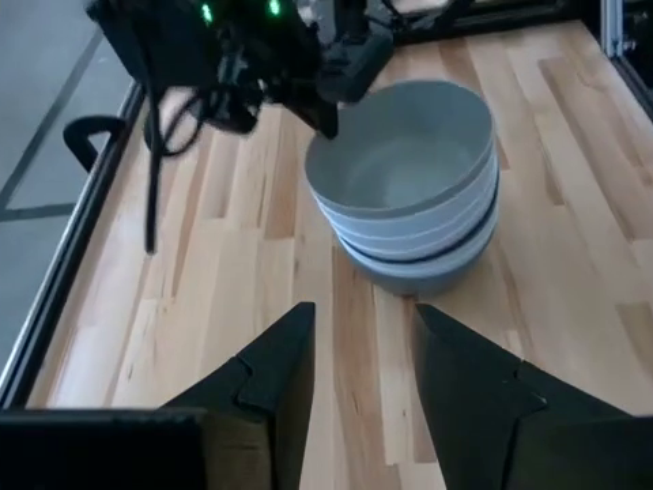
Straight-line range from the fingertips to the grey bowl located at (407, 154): 13.0 inches.
